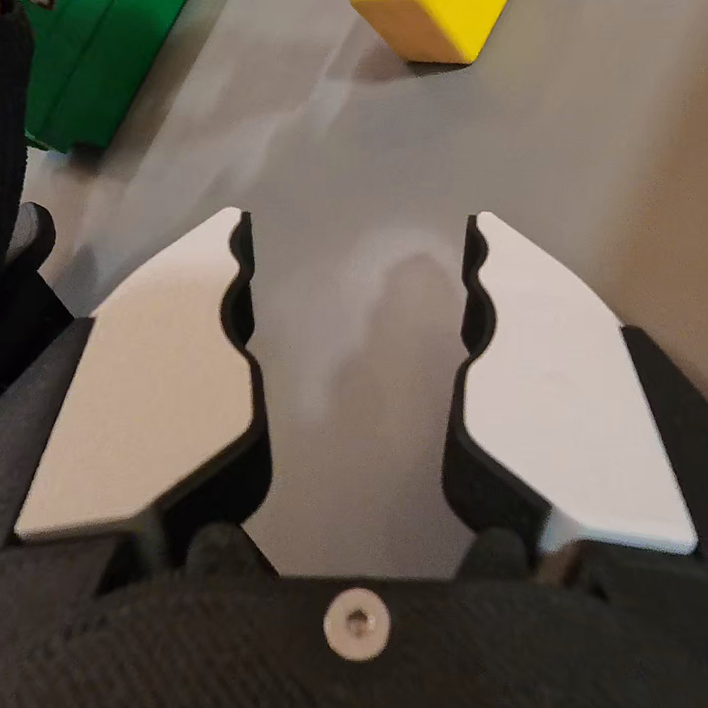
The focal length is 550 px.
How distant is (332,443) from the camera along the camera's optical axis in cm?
19.8

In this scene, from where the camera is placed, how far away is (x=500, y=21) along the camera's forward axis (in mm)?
192

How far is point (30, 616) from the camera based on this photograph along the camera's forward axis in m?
0.061

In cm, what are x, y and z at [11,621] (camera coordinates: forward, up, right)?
(6.0, -2.5, -3.3)

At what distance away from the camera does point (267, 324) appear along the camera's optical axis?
237mm

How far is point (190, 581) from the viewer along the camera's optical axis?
60 mm

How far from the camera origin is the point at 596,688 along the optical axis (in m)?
0.053

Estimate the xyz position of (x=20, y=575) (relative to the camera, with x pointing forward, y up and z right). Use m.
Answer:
(0.064, -0.022, -0.035)

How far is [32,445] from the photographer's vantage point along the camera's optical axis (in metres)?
0.075

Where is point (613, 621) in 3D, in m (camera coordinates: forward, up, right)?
(0.057, -0.024, 0.024)

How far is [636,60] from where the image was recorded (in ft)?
0.504

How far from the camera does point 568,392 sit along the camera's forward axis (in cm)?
8.3
